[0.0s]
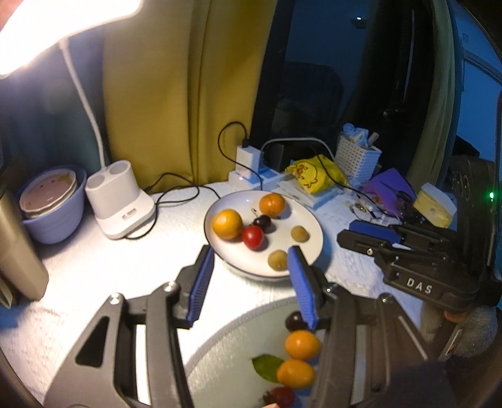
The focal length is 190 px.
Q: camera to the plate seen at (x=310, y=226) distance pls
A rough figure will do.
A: The range from the camera to the plate seen at (x=310, y=226) is 30 cm.
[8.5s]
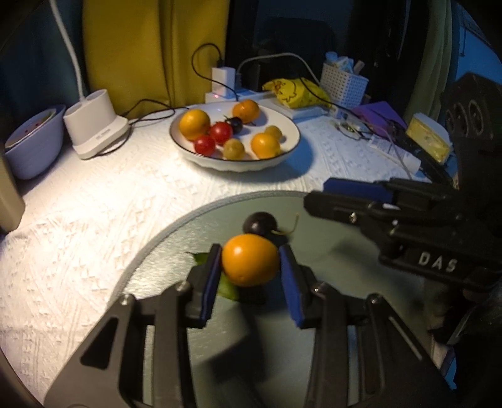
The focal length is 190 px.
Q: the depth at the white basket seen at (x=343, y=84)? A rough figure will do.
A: The photo places the white basket seen at (x=343, y=84) at a depth of 36 cm.
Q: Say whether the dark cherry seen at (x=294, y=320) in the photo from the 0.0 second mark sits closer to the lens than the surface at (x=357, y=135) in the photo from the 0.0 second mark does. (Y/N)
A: Y
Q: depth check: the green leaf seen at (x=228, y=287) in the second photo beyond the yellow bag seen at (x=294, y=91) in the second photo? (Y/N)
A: N
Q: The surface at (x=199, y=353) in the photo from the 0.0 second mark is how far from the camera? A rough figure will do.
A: The estimated depth of the surface at (x=199, y=353) in the photo from the 0.0 second mark from the camera is 14 cm.
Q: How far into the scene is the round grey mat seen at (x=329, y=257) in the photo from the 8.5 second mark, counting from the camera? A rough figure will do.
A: Relative to the camera, the round grey mat seen at (x=329, y=257) in the photo from the 8.5 second mark sits at a depth of 16 cm.
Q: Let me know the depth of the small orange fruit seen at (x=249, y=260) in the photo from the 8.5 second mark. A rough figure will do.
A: In camera coordinates, the small orange fruit seen at (x=249, y=260) in the photo from the 8.5 second mark has a depth of 10 cm.
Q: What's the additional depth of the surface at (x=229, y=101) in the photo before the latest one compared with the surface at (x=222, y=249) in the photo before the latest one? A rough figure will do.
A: The extra depth of the surface at (x=229, y=101) in the photo before the latest one over the surface at (x=222, y=249) in the photo before the latest one is 4 cm.
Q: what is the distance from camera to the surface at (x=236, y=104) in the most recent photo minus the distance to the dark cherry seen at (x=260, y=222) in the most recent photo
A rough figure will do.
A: The range offset of the surface at (x=236, y=104) in the most recent photo beyond the dark cherry seen at (x=260, y=222) in the most recent photo is 13 cm.
